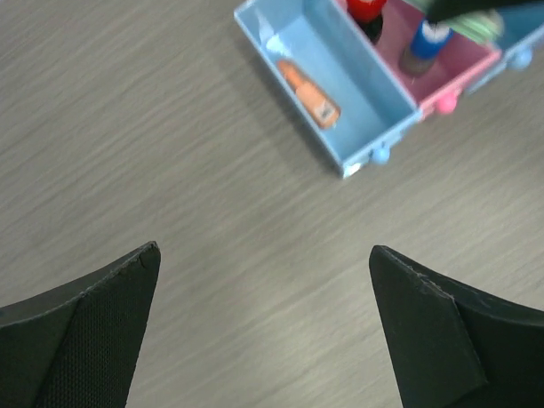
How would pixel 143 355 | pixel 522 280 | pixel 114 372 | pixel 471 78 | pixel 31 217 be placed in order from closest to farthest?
pixel 114 372 < pixel 471 78 < pixel 522 280 < pixel 143 355 < pixel 31 217

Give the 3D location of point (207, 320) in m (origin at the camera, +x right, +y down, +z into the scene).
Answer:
(-0.066, 0.119, 0.355)

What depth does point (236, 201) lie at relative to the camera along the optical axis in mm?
361

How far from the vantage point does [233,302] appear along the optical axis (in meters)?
0.35

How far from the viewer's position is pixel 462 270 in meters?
0.33

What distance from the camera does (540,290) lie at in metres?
0.32

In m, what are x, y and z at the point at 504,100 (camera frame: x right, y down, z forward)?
(0.226, -0.101, 0.334)

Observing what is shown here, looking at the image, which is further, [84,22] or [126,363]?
[84,22]

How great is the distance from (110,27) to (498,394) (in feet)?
1.52

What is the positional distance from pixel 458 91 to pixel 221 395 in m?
0.37

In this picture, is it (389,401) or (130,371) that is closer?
(130,371)

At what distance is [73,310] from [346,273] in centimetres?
28.8

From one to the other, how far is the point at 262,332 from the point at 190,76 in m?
0.28

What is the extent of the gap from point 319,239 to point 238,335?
0.13m

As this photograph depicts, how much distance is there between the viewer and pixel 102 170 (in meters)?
0.38

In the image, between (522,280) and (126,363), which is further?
(522,280)

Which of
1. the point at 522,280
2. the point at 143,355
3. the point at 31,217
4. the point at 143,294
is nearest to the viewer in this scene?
the point at 143,294

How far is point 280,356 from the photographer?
34.3 centimetres

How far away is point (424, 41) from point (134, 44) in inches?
11.85

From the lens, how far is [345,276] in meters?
0.34

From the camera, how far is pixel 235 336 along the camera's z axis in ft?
1.15

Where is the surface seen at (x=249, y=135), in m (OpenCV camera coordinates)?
(-0.023, -0.071, 0.364)

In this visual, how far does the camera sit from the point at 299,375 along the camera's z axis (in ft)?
1.11
